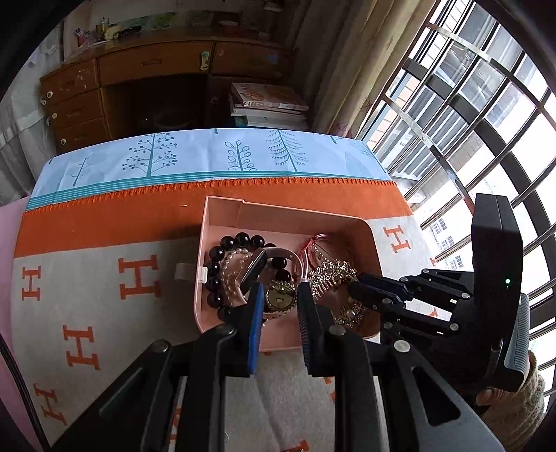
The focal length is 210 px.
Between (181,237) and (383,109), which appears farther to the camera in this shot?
(383,109)

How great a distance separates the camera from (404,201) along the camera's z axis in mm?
349

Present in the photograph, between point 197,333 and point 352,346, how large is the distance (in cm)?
14.9

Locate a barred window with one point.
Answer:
(469, 104)

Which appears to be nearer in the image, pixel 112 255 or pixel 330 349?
pixel 330 349

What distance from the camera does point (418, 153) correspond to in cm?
54.8

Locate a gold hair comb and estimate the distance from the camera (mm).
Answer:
(333,274), 216 mm

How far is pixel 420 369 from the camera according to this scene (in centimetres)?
4.9

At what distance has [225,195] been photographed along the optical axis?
0.244 metres

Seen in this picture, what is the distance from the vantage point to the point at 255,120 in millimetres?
629

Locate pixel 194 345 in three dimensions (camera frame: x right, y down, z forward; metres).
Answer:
(-0.030, 0.039, 0.066)

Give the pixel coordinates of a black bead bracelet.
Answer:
(243, 240)

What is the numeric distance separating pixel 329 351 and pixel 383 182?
363 millimetres

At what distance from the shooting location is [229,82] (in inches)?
27.72

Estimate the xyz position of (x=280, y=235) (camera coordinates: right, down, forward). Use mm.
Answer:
(4, 0, 236)

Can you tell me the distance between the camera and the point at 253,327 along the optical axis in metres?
0.079

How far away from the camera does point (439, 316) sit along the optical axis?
247 mm

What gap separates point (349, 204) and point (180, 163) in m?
0.242

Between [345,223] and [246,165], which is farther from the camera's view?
[246,165]

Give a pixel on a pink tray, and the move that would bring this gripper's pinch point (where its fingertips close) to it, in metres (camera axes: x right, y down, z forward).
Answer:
(222, 208), offset (-0.051, -0.060, 0.065)

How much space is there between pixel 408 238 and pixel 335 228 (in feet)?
0.530

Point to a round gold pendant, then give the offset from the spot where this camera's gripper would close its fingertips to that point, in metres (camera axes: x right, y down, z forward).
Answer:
(279, 299), offset (0.002, 0.015, 0.033)
